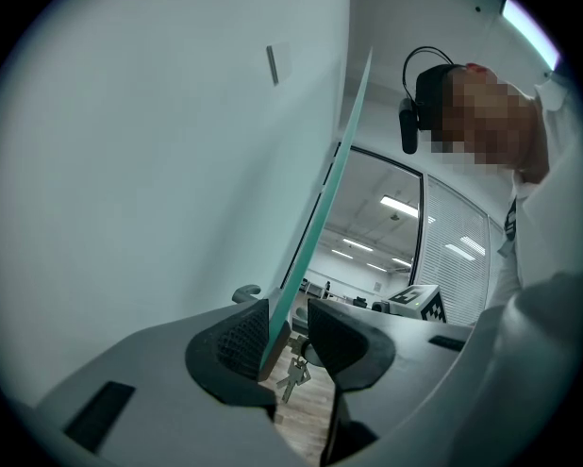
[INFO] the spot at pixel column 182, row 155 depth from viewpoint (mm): 130
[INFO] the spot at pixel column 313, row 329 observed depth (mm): 90
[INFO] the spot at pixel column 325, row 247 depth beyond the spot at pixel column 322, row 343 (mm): 5073
